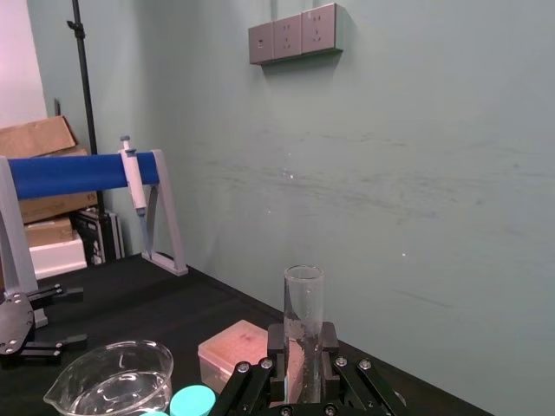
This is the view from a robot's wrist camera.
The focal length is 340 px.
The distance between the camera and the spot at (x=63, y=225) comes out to 1.6 metres.
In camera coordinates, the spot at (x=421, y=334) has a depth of 0.7 metres.
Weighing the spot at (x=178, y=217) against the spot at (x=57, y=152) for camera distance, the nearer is the spot at (x=178, y=217).
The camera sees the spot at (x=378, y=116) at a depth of 0.7 metres.
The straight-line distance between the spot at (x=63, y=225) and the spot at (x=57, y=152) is 0.4 metres.
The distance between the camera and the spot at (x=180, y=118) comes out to 1.2 metres.
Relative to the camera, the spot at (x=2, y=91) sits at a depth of 2.2 metres.
